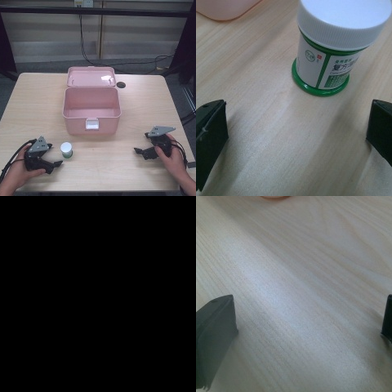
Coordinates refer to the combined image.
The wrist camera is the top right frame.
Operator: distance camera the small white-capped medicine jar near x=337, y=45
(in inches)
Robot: ~3.1 inches
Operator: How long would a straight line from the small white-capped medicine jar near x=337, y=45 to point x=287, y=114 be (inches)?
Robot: ~2.0 inches
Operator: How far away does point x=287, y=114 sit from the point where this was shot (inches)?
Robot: ~4.3 inches
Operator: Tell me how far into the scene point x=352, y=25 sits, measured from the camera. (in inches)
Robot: ~2.8 inches
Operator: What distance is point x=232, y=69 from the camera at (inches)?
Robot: ~4.8 inches
